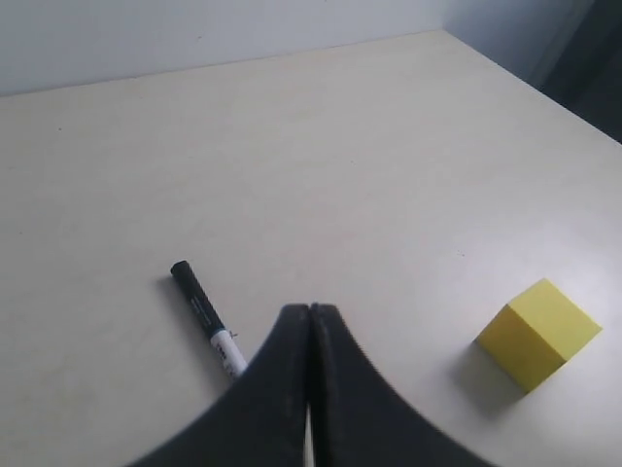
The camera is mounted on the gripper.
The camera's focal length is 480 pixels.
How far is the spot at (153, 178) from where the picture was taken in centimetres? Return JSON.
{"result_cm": 50.5}
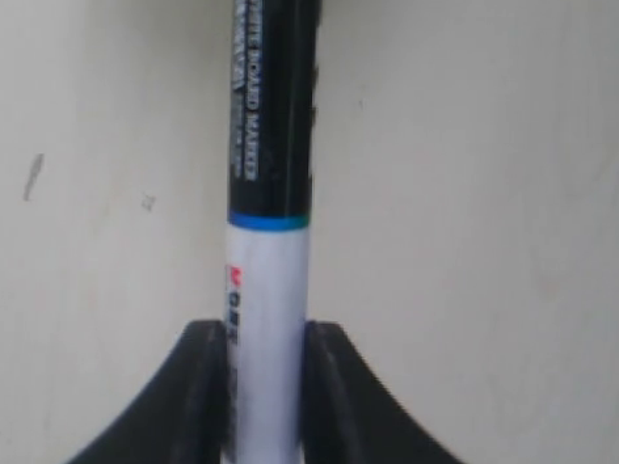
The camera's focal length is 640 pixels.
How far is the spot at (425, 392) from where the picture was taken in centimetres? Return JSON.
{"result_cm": 18.4}
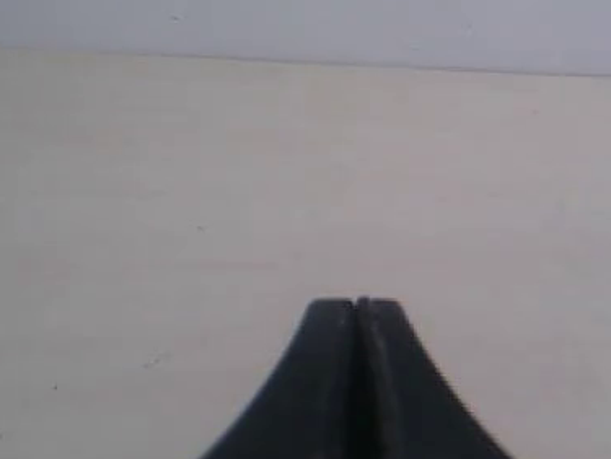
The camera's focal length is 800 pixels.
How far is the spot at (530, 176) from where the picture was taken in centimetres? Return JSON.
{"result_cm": 55.1}
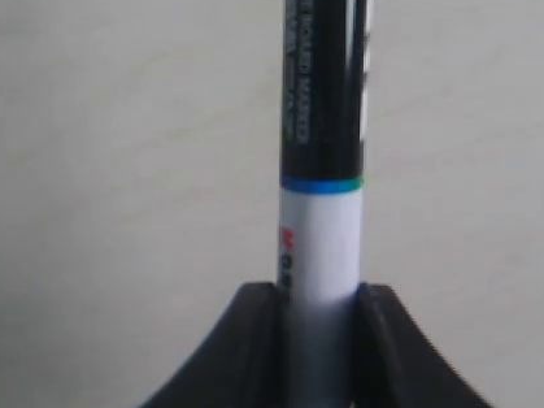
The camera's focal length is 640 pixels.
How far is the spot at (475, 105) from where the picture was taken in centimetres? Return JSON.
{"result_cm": 17.2}
